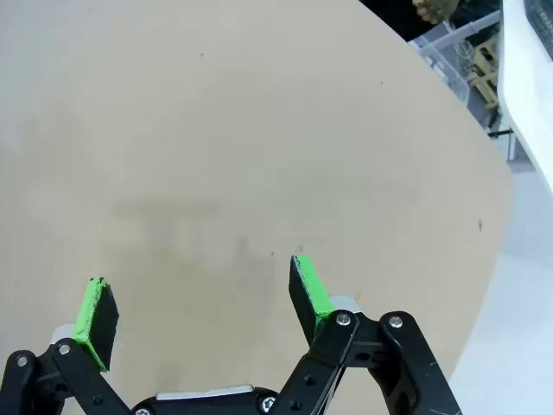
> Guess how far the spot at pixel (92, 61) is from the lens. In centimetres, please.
approx. 22.3 centimetres
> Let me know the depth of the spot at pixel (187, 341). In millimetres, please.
approx. 231 millimetres
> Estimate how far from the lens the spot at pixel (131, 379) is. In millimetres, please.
approx. 216 millimetres
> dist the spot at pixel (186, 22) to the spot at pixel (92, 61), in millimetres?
approx. 93 millimetres
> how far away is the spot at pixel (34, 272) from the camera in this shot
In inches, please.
approx. 7.9 inches
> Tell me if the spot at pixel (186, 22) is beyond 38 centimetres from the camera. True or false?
false
